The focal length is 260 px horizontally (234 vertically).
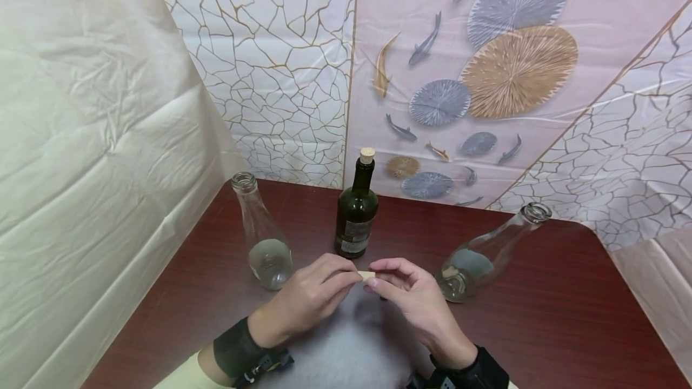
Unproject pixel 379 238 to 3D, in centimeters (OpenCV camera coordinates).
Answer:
(9.7, 12.0, 64.1)

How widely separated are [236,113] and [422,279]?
0.492 meters

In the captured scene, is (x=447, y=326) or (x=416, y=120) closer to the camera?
(x=447, y=326)

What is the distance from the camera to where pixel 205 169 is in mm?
617

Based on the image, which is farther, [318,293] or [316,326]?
[316,326]

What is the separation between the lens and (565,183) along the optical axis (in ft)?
1.844

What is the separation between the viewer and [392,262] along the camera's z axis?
0.396 meters

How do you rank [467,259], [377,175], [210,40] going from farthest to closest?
[377,175], [467,259], [210,40]

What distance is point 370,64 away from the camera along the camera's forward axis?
17.01 inches

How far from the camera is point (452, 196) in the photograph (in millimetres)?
676

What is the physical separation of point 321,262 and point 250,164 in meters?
0.454

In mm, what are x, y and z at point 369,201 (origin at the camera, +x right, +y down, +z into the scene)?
(52, 14, 462)

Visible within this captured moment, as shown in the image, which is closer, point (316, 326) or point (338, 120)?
point (316, 326)

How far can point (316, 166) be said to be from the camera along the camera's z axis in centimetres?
66.0

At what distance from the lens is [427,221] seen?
0.688m

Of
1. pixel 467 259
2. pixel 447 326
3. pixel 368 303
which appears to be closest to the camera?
pixel 447 326

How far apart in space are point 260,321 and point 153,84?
0.443 m

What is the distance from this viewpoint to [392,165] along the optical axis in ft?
2.008

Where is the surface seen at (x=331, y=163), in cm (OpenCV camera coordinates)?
(-2.0, -8.4, 64.9)

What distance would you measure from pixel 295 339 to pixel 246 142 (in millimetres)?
476

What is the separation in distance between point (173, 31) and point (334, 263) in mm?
474

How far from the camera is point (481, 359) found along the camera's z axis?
31.7 centimetres

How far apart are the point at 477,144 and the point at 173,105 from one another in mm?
577
